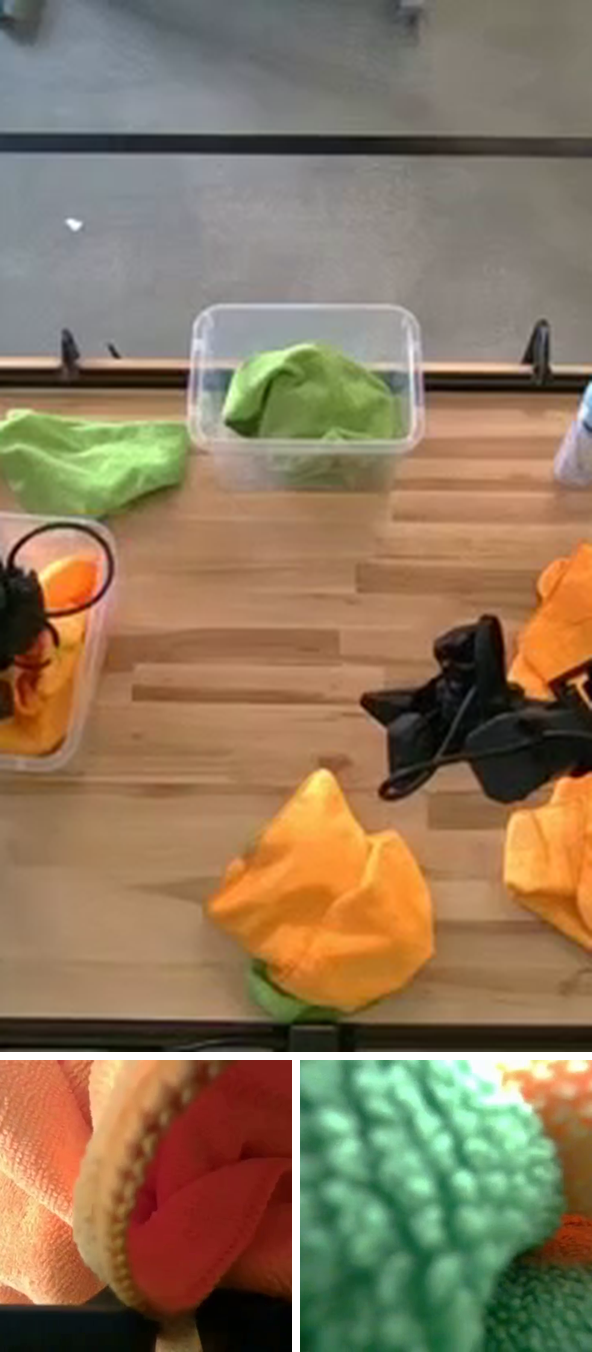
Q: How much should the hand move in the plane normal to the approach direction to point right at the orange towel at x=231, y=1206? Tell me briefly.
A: Adjust 0.013 m to the right and 0.030 m up.
